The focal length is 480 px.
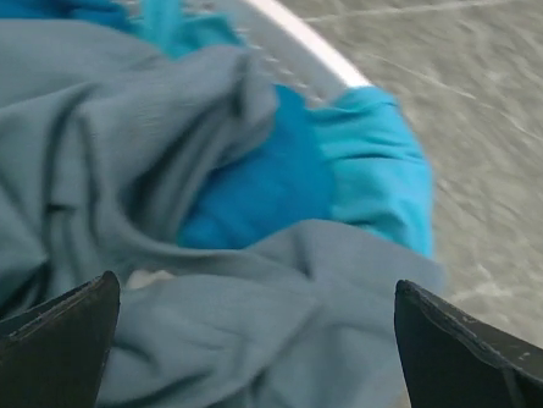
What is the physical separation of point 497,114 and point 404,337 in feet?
0.98

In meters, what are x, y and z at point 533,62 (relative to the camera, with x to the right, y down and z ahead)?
(0.218, -0.117, 0.400)

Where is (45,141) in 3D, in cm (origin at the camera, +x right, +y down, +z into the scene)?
(-8.4, -2.3, 17.8)

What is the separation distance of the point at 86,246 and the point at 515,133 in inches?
13.09

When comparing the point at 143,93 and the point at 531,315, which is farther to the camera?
the point at 531,315

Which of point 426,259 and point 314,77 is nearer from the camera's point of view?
point 426,259

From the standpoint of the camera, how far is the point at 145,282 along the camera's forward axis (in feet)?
0.65

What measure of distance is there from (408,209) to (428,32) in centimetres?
22.8

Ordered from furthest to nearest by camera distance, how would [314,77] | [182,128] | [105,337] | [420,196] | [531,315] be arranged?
[531,315] → [314,77] → [420,196] → [182,128] → [105,337]

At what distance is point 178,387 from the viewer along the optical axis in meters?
0.18

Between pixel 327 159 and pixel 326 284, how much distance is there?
0.08m

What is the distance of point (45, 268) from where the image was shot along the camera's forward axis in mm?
183

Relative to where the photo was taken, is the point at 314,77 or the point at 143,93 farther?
the point at 314,77

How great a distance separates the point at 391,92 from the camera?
14.38 inches

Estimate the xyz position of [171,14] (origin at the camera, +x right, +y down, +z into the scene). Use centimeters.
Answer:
(-5.4, -10.3, 26.5)

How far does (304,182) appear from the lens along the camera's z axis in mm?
229

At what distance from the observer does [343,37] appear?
37.3cm

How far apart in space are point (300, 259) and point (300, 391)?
2.14 inches

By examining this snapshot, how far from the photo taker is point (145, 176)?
174mm

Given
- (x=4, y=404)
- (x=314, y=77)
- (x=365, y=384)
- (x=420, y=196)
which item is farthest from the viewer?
(x=314, y=77)

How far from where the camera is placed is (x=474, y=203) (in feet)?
1.14

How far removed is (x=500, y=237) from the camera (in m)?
0.34

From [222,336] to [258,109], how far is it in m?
0.09
